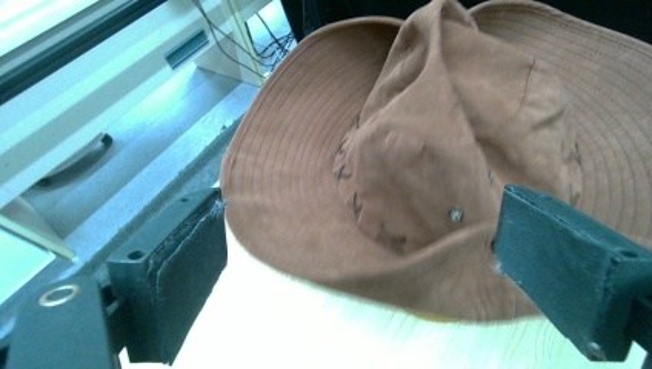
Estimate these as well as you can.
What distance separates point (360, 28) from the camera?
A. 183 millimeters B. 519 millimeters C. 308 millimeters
C.
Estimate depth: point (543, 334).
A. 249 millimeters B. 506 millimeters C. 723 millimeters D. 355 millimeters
D.
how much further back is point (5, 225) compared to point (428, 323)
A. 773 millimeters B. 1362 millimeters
A.
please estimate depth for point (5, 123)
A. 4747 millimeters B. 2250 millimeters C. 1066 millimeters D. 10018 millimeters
C.
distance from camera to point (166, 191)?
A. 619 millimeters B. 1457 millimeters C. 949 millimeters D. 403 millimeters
B.
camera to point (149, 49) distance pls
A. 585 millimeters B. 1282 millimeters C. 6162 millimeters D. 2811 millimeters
B.
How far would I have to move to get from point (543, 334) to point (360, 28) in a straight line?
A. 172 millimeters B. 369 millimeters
B.
